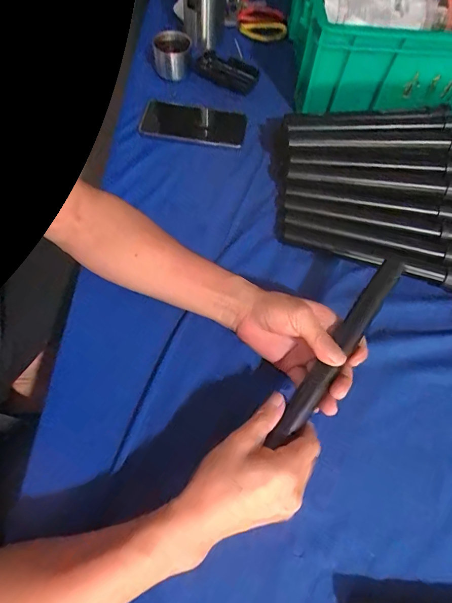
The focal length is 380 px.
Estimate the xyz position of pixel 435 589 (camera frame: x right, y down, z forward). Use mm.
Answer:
(192, 263, 347)

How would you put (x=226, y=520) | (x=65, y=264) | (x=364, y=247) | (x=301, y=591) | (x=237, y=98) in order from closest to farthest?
(x=226, y=520), (x=301, y=591), (x=364, y=247), (x=65, y=264), (x=237, y=98)

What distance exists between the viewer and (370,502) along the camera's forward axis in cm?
38.8

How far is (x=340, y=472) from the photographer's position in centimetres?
40.0

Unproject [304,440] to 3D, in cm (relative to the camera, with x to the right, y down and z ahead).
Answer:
(7.1, 12.5, 34.2)

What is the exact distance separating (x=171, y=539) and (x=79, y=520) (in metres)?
0.116

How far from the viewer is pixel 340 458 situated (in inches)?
15.96

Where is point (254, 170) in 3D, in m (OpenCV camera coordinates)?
(0.043, -0.199, 0.574)

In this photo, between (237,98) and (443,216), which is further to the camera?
(237,98)

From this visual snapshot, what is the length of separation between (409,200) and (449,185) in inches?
2.10

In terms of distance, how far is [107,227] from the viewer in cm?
42.1

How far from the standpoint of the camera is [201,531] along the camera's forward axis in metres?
0.304

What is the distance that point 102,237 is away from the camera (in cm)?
42.4

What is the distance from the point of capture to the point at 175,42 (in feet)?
1.990

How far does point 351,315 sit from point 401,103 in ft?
1.306

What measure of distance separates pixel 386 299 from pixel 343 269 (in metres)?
0.065

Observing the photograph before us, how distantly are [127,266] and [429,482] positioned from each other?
400mm

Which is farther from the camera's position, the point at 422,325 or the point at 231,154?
the point at 231,154

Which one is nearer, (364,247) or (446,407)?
(446,407)

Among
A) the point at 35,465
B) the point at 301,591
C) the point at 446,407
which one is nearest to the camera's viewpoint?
the point at 301,591

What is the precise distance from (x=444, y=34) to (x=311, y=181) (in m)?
0.251

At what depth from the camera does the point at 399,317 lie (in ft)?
1.531

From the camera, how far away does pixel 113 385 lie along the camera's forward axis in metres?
0.430
